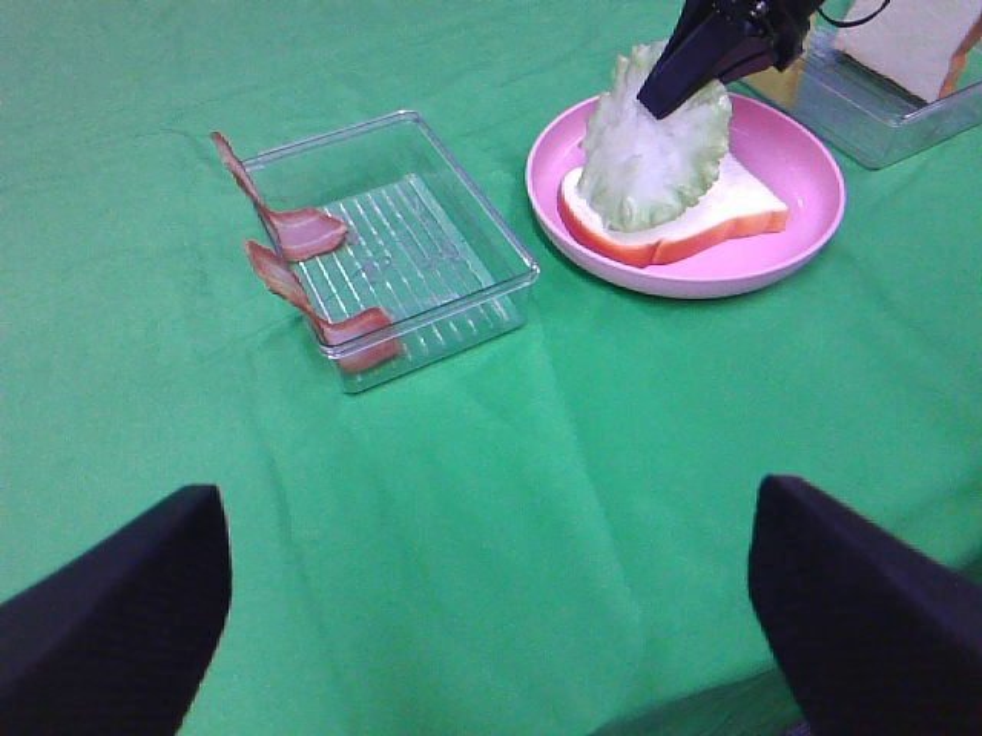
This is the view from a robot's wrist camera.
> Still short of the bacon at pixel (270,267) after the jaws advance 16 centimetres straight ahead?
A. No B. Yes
B
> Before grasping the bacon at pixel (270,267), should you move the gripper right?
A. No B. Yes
A
